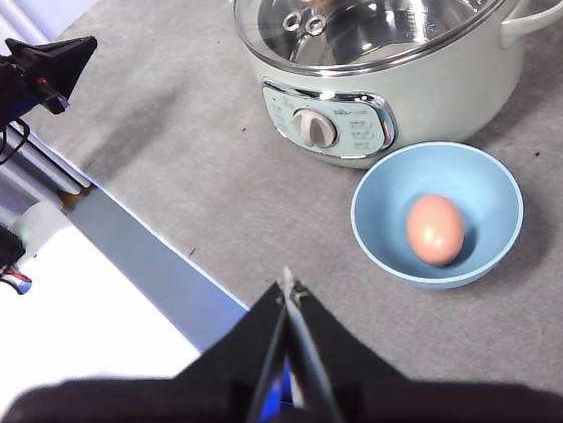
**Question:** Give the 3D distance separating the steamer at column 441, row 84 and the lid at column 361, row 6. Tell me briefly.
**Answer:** Somewhere around 18.5 cm.

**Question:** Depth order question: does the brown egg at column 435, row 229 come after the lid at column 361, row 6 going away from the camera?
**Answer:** no

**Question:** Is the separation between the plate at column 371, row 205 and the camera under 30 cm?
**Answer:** no

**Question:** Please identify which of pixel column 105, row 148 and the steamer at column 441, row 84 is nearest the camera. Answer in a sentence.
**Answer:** I'd say the steamer at column 441, row 84.

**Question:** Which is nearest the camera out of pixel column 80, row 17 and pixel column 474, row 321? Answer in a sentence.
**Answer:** It's pixel column 474, row 321.

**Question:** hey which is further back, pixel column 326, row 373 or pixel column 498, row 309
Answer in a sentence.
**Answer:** The farther one is pixel column 498, row 309.

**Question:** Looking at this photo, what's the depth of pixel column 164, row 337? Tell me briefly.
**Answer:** 41.7 cm, roughly.

